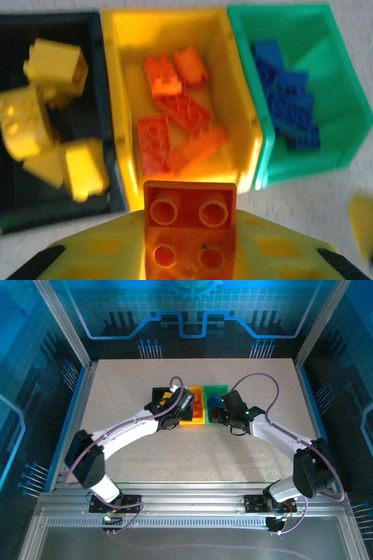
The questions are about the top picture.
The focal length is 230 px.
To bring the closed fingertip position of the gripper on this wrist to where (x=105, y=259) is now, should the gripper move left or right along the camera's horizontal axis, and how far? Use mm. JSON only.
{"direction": "left", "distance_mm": 22}

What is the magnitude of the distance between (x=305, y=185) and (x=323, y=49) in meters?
0.159

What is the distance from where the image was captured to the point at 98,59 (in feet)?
0.618

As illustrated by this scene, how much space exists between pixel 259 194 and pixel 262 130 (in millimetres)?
100

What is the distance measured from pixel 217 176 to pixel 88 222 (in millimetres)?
137

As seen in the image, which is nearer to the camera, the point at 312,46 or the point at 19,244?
the point at 19,244

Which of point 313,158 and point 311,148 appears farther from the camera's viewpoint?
point 311,148

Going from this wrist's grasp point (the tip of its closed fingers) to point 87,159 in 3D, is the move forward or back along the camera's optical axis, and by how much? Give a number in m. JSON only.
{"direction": "forward", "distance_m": 0.089}

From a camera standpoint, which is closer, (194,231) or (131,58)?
(194,231)

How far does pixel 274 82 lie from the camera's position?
0.818ft

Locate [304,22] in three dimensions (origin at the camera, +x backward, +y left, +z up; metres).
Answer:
(-0.255, -0.135, 0.133)

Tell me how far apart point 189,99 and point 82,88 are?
0.110 metres

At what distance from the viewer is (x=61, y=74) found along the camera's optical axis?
0.634 feet

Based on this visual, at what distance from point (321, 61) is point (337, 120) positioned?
0.069m

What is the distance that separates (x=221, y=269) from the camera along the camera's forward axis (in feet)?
0.254

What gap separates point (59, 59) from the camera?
196 millimetres

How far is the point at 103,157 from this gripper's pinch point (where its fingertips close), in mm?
103

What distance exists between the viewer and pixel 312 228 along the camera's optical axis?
0.261 meters

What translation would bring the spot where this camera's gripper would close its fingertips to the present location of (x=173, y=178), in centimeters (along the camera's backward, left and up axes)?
(-12.6, 1.4, -0.3)

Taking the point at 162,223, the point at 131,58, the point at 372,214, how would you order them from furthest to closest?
the point at 131,58, the point at 372,214, the point at 162,223

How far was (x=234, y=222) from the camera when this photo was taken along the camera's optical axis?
7.7cm

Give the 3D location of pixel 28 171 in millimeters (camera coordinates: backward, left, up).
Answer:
(-228, 160, -32)

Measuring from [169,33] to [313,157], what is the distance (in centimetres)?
19.7

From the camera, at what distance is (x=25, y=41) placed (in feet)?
0.676

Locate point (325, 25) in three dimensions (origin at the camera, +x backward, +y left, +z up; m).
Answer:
(-0.244, -0.151, 0.124)

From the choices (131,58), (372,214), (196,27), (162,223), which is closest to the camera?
(162,223)

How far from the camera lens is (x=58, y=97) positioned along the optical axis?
0.229 m
